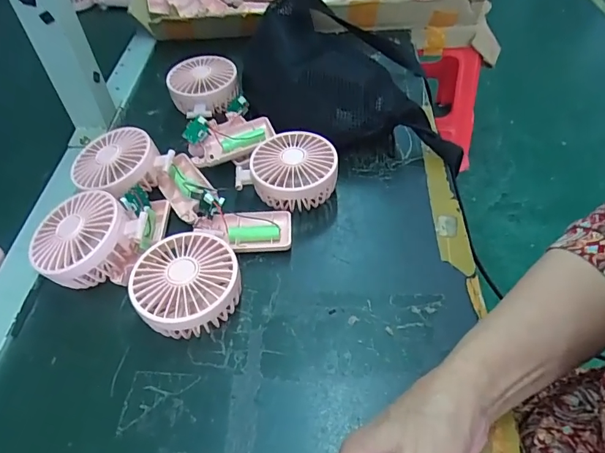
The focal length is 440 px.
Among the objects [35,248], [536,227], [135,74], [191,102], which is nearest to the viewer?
[35,248]

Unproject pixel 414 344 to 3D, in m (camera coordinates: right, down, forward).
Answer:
(0.089, 0.094, 0.351)

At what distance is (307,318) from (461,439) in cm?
16.0

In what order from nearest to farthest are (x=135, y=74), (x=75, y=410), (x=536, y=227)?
1. (x=75, y=410)
2. (x=135, y=74)
3. (x=536, y=227)

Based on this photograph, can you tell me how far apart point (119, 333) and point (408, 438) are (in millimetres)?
249

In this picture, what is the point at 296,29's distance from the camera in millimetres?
565

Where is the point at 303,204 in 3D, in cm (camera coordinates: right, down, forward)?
(0.1, -2.2, 44.4)

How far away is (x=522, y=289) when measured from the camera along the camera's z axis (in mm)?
312

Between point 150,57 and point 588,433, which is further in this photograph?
point 150,57

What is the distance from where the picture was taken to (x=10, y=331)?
1.231 feet

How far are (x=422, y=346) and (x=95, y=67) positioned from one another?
0.466m

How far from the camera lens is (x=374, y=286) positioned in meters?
0.389

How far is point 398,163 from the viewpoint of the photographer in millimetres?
491

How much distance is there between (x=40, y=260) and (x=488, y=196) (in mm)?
1481

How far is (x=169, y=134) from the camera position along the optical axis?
55.6 cm

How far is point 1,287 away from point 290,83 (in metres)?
0.352

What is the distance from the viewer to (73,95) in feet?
1.670

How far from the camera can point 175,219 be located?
17.73 inches

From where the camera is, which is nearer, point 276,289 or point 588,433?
point 588,433

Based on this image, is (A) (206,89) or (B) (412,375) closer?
(B) (412,375)

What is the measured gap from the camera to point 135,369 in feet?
1.149

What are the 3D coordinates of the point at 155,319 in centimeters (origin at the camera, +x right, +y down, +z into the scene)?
(-11.1, 7.1, 33.5)

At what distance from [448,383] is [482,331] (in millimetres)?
44
